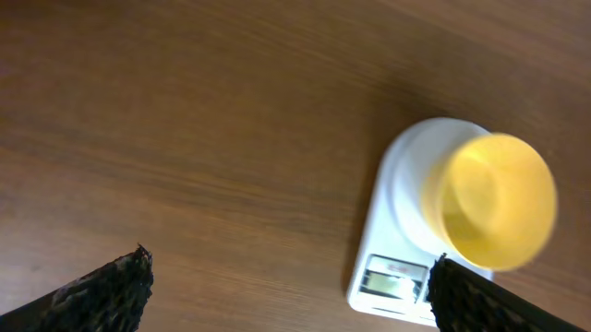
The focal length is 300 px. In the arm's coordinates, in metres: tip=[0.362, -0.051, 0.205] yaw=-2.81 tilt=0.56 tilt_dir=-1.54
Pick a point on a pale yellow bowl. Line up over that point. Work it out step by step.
Pale yellow bowl: pixel (489, 190)
Where the gripper would land: (257, 214)
Error right in the picture ≈ 0.236 m
Error up in the picture ≈ 0.026 m
Picture right, in the arm's axes = (cos(yaw), sin(yaw)) = (cos(-2.81), sin(-2.81)) = (-0.946, -0.326)
Picture up, in the arm's axes = (-sin(yaw), cos(yaw)) = (0.326, -0.946)
Move = error right × picture right + error up × picture up = 0.236 × (-0.946, -0.326) + 0.026 × (0.326, -0.946) = (-0.215, -0.102) m
New position = tip + move = (0.362, -0.051) + (-0.215, -0.102) = (0.147, -0.153) m
Length of the move = √((-0.215)² + (-0.102)²) = 0.238 m
Lined up already (within 0.02 m)? 0.238 ≥ 0.02, so no
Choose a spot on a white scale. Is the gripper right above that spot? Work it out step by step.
White scale: pixel (401, 248)
Where the gripper would land: (257, 214)
Error right in the picture ≈ 0.147 m
Error up in the picture ≈ -0.035 m
Picture right, in the arm's axes = (cos(yaw), sin(yaw)) = (cos(-2.81), sin(-2.81)) = (-0.946, -0.326)
Picture up, in the arm's axes = (-sin(yaw), cos(yaw)) = (0.326, -0.946)
Move = error right × picture right + error up × picture up = 0.147 × (-0.946, -0.326) + (-0.035) × (0.326, -0.946) = (-0.150, -0.015) m
New position = tip + move = (0.362, -0.051) + (-0.150, -0.015) = (0.212, -0.066) m
Length of the move = √((-0.150)² + (-0.015)²) = 0.151 m
Lined up (within 0.02 m)? 0.151 ≥ 0.02, so no
